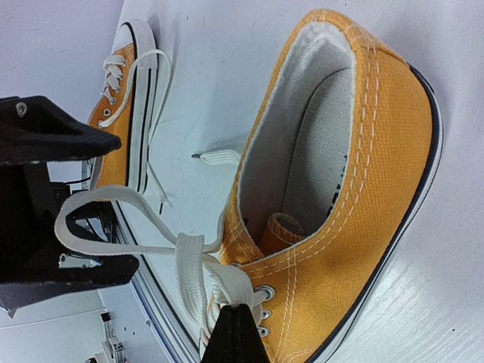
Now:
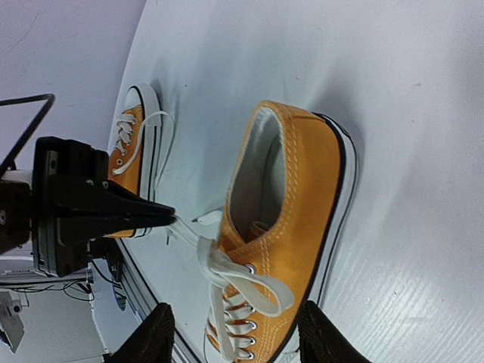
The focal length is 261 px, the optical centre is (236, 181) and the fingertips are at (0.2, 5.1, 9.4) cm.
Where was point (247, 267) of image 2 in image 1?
[263, 289]
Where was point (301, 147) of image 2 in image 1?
[386, 109]
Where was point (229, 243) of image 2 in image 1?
[236, 251]
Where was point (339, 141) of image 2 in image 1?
[432, 106]
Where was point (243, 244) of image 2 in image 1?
[260, 257]
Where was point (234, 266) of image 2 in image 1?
[244, 287]
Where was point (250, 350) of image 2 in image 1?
out of view
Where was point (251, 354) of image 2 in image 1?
out of view
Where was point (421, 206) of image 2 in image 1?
out of view
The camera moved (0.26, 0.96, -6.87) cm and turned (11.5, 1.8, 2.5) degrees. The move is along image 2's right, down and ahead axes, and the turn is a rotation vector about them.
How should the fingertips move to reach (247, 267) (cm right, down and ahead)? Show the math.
Match in image 1: (263, 289)
Lens distortion: small
Without the rotation = (263, 289) rotated by (-11.5, -1.8, -2.5) degrees = (264, 355)
Shift in y = 355 - 267 = 88 px
Pixels from centre = 355 - 181 = 174 px
Depth = (focal length × move down - pixels from centre × move ahead) / shift = (261 × 0.96 - 174 × (-6.87)) / 88 = (250.56 - (-1195.38)) / 88 = 1445.94 / 88 = 16.4 cm
Right of the camera ≈ 0.7 cm
Down from the camera ≈ 5.6 cm
Offset = (right, down, depth) - fingertips = (0.7, 5.6, 16.4) - (0.2, 5.1, 9.4) = (0.5, 0.5, 7.0) cm
Is that point where the fingertips would close? no
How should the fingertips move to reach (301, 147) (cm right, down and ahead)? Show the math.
Match in image 1: (386, 109)
Lens distortion: too large to triangulate
Estimated depth ≈ 13.0 cm
Right of the camera = (x - centre x) × depth / focal length = (301 - 236) × 13.0 / 261 = 3.2 cm
Down from the camera = (y - centre y) × depth / focal length = (147 - 181) × 13.0 / 261 = -1.7 cm
Offset = (right, down, depth) - fingertips = (3.2, -1.7, 13.0) - (0.2, 5.1, 9.4) = (3.0, -6.8, 3.6) cm
Is that point where the fingertips would close? no
